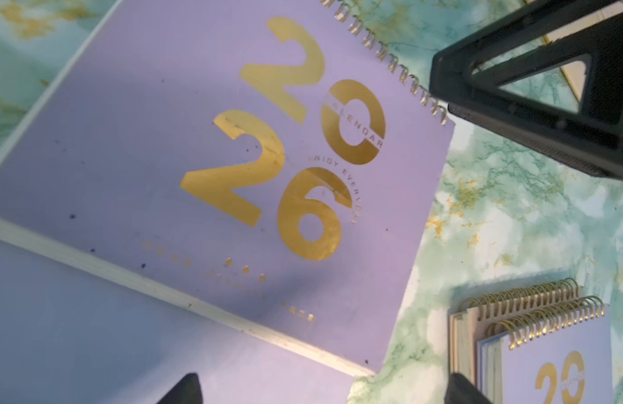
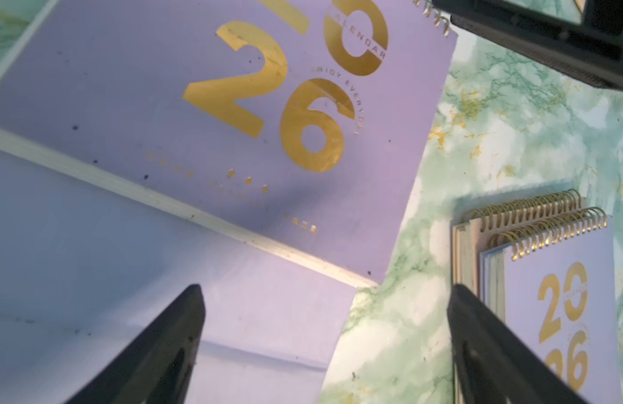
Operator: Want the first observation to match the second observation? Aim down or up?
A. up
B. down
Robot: B
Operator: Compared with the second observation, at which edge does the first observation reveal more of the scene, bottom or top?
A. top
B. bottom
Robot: A
